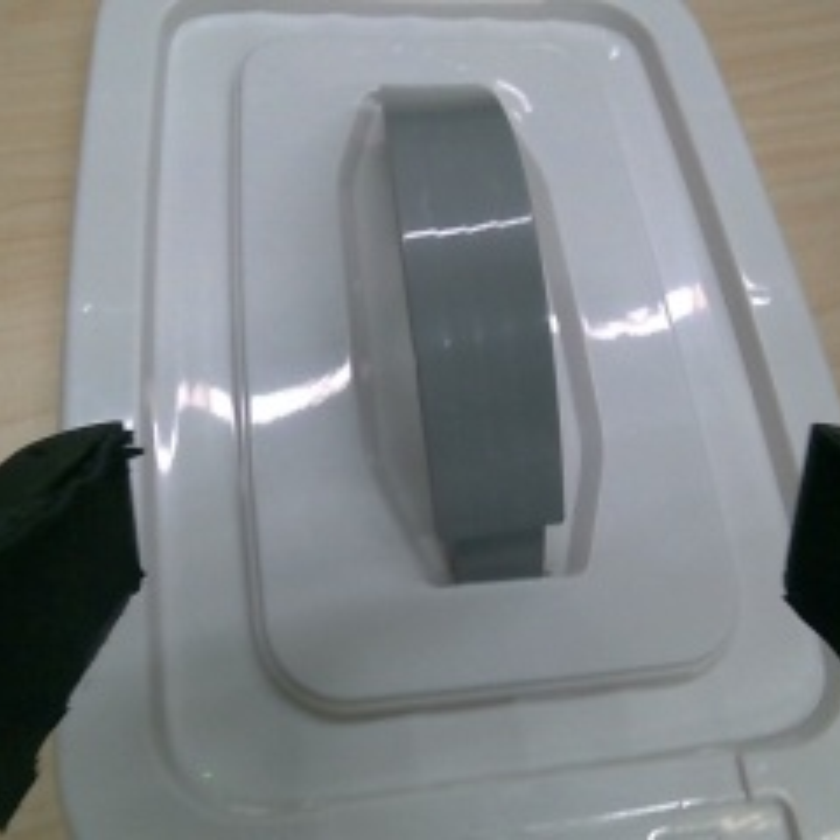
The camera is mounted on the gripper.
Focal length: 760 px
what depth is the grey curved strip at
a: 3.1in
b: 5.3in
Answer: b
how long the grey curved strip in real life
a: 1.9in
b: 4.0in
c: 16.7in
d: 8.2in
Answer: b
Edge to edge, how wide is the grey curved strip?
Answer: 0.9in
